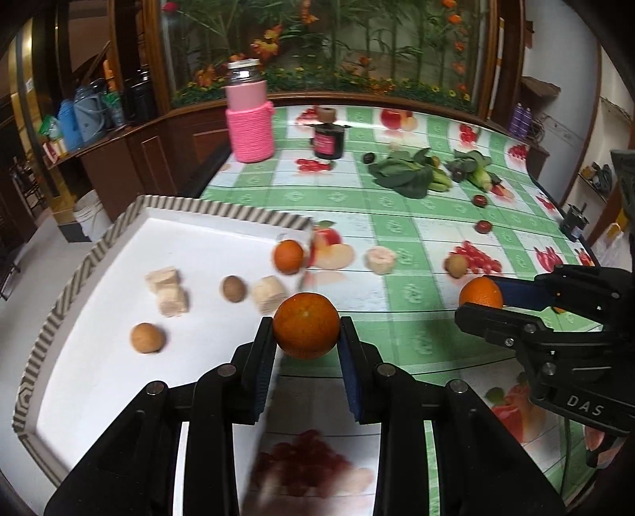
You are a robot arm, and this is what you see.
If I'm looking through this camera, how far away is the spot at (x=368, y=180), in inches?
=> 14.0 in
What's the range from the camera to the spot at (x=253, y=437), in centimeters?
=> 13.2 cm
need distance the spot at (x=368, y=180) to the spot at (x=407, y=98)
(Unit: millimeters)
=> 1063 mm
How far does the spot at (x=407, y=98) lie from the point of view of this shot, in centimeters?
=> 99.5 cm
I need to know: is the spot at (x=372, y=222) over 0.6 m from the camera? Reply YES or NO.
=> NO
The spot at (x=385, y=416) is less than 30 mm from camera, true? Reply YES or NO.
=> NO
